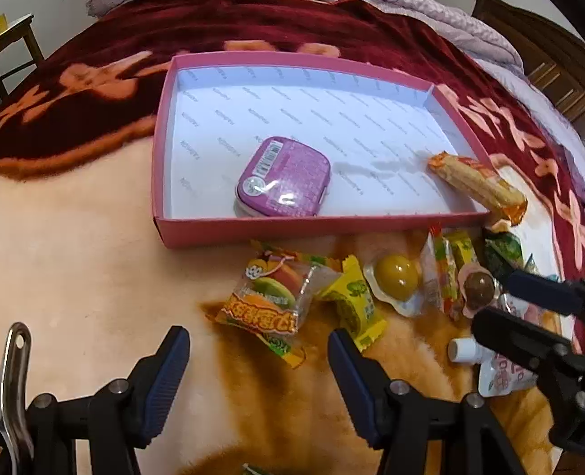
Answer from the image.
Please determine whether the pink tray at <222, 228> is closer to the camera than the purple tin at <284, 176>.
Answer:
Yes
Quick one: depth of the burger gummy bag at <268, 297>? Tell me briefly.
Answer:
About 11.8 centimetres.
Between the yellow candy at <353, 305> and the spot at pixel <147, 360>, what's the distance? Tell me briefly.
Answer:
roughly 9.4 centimetres
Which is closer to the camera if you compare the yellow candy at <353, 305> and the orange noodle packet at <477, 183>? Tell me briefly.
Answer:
I'd say the yellow candy.
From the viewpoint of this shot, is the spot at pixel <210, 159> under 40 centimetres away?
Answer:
Yes
